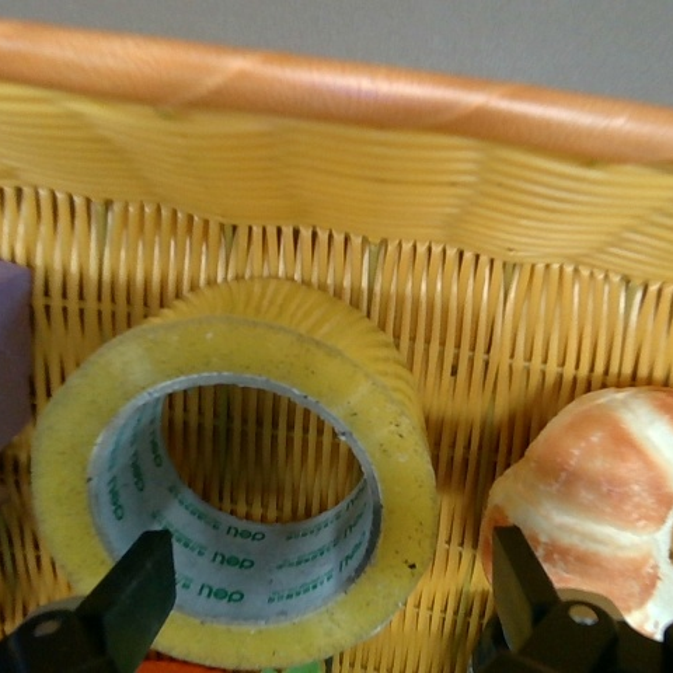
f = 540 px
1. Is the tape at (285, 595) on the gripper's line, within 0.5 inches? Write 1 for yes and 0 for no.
0
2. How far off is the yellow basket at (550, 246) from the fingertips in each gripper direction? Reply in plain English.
2.4 inches to the right, 3.4 inches up and 0.0 inches forward from the fingertips.
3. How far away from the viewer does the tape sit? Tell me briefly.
Close to 6.8 inches.
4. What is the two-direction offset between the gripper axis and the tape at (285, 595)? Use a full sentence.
Move the gripper 0.6 inches to the left and 0.9 inches down.
